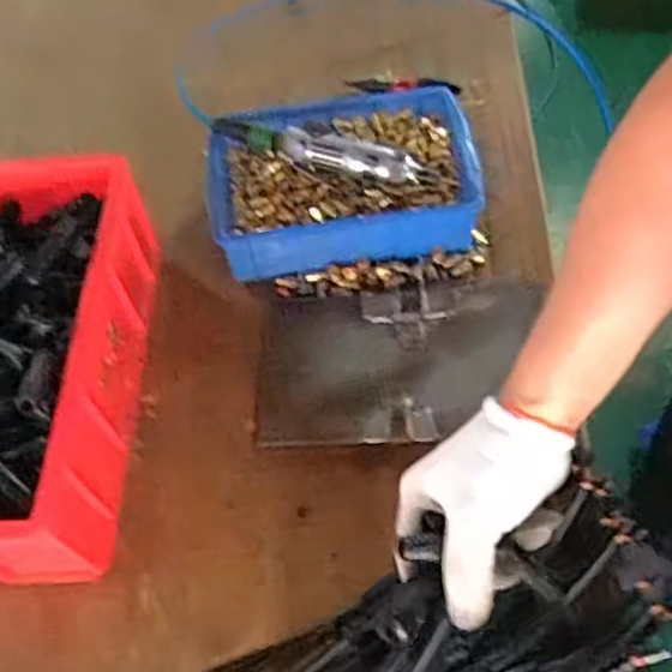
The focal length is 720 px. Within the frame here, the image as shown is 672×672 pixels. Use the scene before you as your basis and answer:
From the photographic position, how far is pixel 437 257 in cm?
79.6

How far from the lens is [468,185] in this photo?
2.505ft

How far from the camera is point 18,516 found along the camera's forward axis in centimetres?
55.0

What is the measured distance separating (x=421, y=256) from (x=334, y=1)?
43.0 cm

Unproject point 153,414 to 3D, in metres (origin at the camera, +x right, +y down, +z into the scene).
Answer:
(-0.188, 0.081, 0.737)

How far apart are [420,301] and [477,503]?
14.22 inches

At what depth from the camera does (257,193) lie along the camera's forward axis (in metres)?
0.827

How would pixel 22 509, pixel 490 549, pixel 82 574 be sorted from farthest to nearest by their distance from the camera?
pixel 82 574
pixel 22 509
pixel 490 549

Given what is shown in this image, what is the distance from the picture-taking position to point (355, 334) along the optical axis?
0.753 metres

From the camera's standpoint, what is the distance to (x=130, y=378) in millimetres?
725

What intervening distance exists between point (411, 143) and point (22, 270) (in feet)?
1.458

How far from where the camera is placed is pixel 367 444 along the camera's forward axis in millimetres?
686

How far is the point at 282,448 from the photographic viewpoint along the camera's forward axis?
696mm

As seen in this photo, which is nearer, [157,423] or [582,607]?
[582,607]

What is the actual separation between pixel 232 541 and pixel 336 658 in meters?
0.151

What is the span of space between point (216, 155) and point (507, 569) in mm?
579

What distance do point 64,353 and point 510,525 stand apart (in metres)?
0.404

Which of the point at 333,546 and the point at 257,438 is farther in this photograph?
the point at 257,438

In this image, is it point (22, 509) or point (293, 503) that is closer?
point (22, 509)

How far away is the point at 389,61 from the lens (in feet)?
3.405

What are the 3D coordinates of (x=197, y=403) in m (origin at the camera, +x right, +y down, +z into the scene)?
(-0.143, 0.070, 0.740)

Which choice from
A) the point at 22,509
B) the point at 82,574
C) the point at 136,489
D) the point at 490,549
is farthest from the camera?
the point at 136,489

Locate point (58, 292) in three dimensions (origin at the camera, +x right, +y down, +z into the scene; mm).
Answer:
(-254, -40, 657)
